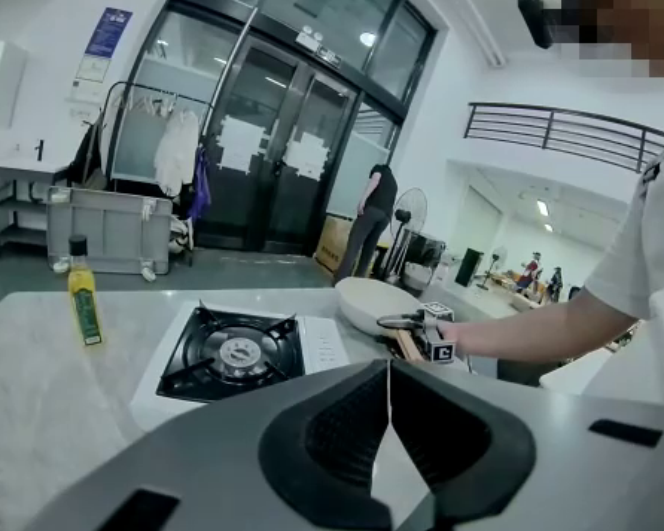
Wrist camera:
(1) For this image, determine the depth of the point at (212,207). Roughly is fine.
Solution: 8 feet
(2) Less than 0.6 feet from the camera: is that where the stove at pixel (232,351) is? True or false?
Solution: false
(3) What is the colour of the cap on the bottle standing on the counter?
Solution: The cap on the bottle is black.
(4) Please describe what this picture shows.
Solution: The picture shows a black gripper in front of a pale counter with a portable gas stove, a bottle and a light-coloured pan near a person's outstretched arm, while another person stands near glass doors in the background.
(5) In this picture, how far from the camera is the point at (562,195)? Roughly is fine.
Solution: 8 feet
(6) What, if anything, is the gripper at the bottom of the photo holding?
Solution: The gripper is not holding anything.
